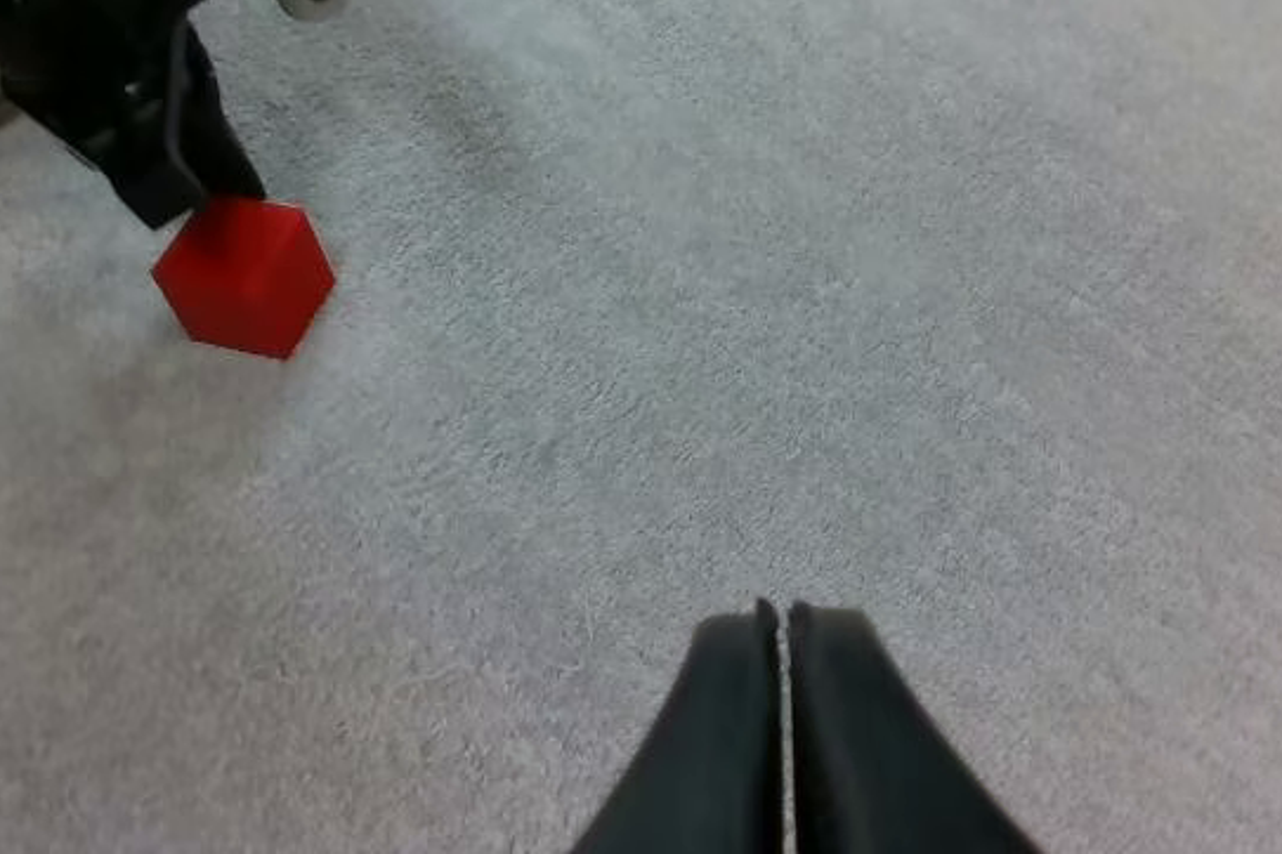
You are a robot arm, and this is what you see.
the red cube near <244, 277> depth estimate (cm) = 48.9
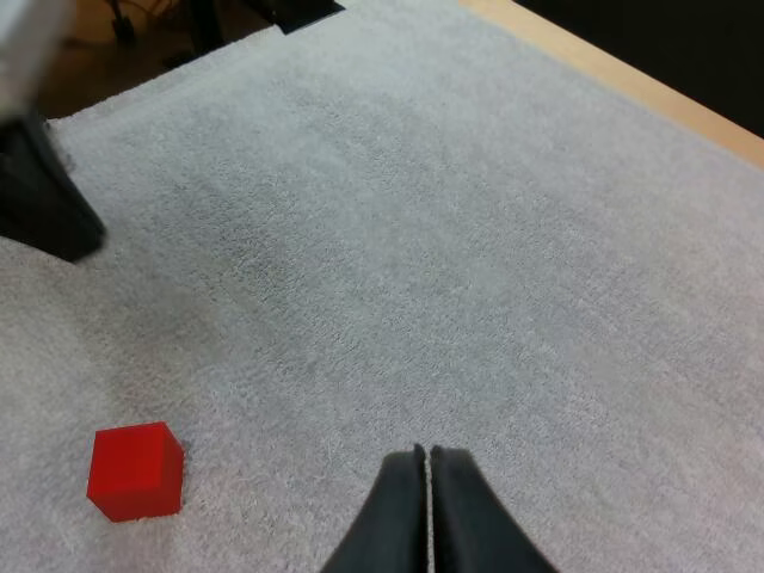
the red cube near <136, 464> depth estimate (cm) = 39.9
